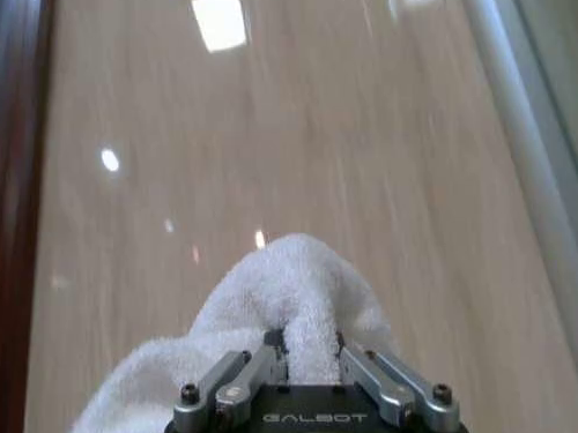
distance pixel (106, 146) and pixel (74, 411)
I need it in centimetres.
about 22.0 cm
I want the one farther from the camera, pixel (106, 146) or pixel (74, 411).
pixel (106, 146)
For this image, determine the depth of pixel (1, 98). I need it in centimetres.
about 44.5 cm
